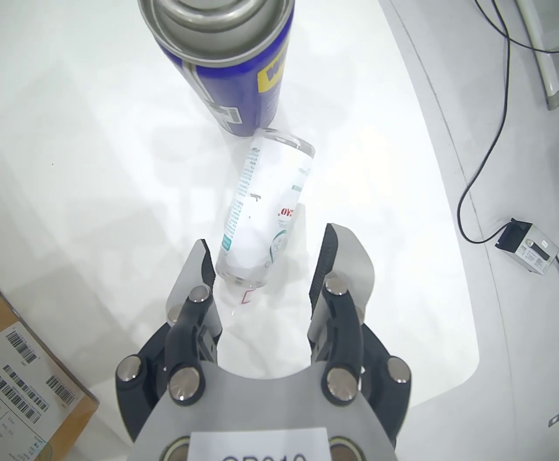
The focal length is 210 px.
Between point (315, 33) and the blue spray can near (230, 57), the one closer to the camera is the blue spray can near (230, 57).
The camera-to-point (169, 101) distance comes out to 13.9 cm.
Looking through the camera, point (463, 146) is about 70.1 cm away.
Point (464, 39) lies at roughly 62.9 cm from the camera.
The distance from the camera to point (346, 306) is 7.6 cm.
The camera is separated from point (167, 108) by 14.0 cm.
